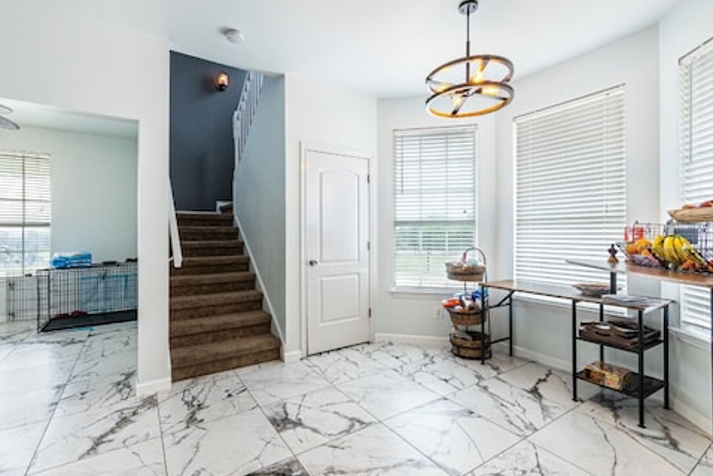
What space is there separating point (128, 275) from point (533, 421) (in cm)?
542

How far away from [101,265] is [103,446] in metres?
3.74

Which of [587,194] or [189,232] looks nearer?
[587,194]

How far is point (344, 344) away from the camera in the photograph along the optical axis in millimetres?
3958

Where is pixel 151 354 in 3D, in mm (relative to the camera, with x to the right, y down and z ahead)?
(-1668, 945, 2842)

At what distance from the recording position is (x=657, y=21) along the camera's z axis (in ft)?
9.03

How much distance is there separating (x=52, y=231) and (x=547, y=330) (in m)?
6.54

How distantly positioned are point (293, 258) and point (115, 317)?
3.20 metres

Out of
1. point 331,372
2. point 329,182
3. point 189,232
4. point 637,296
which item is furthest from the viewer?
point 189,232

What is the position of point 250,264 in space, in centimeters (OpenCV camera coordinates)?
(-135, 33, 449)

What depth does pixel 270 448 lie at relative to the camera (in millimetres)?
2118

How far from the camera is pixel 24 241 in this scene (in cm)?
493

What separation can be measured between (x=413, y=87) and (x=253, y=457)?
361cm

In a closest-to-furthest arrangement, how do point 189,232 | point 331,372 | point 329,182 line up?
point 331,372
point 329,182
point 189,232

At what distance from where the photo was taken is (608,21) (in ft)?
8.99

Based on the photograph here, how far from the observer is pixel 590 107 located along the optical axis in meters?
3.24

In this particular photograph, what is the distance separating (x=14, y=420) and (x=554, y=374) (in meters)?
4.20

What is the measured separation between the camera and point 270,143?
3948mm

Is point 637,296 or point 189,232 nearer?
point 637,296

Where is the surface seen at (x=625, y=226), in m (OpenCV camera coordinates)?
(2.13, -0.09, 2.94)

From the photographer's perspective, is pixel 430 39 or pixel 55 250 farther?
pixel 55 250

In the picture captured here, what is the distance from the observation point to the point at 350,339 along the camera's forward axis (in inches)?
158

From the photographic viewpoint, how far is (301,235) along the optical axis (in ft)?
12.1
